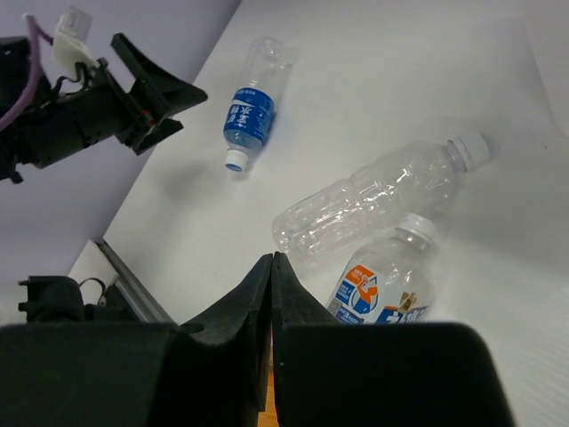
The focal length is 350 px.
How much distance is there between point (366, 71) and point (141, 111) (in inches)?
11.22

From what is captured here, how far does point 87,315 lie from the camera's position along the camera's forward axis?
0.49 metres

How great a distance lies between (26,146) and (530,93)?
1.589 ft

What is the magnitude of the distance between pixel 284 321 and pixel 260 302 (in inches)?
0.62

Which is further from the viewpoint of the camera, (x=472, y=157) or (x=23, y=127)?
(x=23, y=127)

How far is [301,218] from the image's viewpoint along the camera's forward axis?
0.36 m

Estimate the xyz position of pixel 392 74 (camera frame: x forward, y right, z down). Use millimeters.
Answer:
(428, 130, -174)

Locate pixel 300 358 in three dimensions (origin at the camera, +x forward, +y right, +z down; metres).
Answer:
(0.032, 0.001, 0.013)

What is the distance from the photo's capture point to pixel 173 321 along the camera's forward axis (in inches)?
19.49

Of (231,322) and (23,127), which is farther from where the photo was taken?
(23,127)

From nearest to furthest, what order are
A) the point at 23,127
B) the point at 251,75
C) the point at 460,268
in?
1. the point at 460,268
2. the point at 23,127
3. the point at 251,75

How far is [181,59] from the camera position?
0.76 meters

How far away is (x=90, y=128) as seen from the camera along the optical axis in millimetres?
380

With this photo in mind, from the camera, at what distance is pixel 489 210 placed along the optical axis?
302 millimetres

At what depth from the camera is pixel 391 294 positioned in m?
0.26

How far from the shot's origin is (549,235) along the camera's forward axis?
26.9 cm

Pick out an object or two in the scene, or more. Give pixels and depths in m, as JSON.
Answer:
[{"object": "blue-labelled bottle", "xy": [250, 112], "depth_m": 0.493}, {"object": "blue-and-orange-labelled bottle", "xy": [387, 280], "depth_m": 0.267}, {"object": "plain bottle", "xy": [383, 200], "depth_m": 0.331}]

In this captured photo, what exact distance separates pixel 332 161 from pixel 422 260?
188 mm
